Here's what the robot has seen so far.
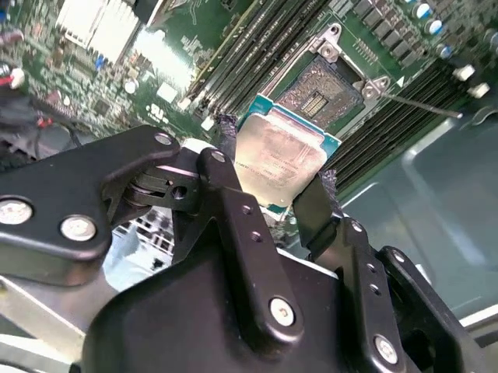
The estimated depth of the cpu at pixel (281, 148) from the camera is 14.1 cm.
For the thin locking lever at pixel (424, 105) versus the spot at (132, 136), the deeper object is the thin locking lever at pixel (424, 105).
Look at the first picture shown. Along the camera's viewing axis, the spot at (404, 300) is 10.2 cm out.
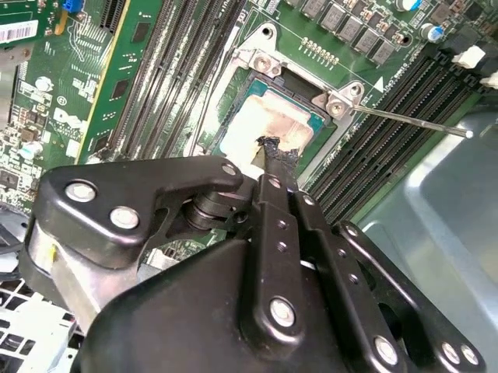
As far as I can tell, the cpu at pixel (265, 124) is 17.0 cm from the camera.
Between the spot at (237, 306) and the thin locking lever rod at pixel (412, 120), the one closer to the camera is the spot at (237, 306).
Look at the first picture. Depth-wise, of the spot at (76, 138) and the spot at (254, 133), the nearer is the spot at (254, 133).
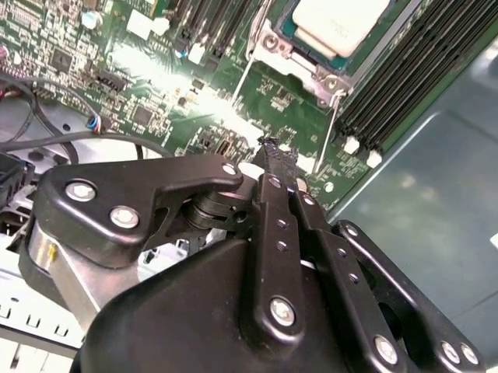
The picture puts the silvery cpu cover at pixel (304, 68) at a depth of 18.9 cm.
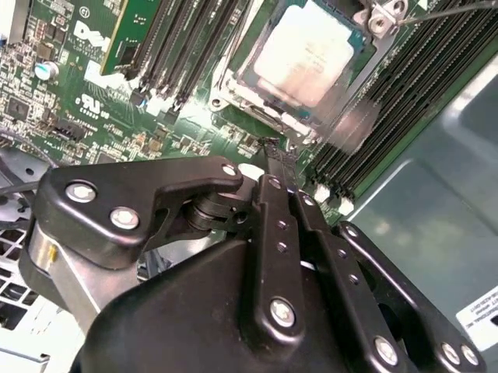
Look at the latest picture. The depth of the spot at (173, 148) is 20.0 cm.
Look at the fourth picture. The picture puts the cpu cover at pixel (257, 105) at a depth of 18.0 cm.
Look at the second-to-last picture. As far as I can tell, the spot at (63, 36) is 18.7 cm from the camera.
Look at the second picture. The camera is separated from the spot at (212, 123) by 17.6 cm.
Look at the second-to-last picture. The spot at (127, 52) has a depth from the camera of 19.2 cm.
